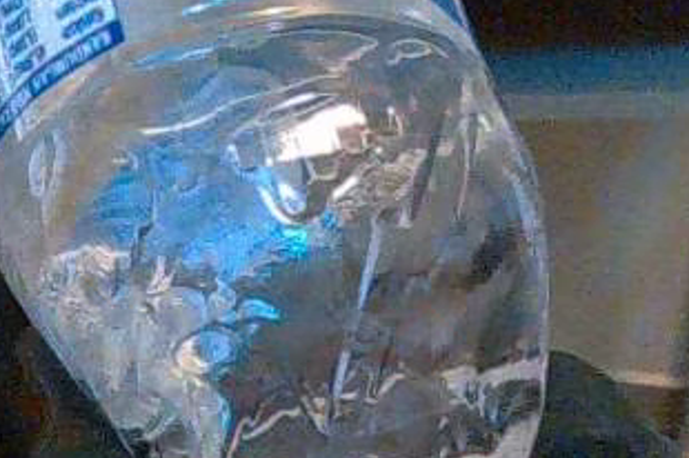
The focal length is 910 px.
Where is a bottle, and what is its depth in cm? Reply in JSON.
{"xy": [256, 174], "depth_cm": 7.8}
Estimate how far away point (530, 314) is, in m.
0.078
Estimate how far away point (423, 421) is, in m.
0.074
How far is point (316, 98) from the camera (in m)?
0.081
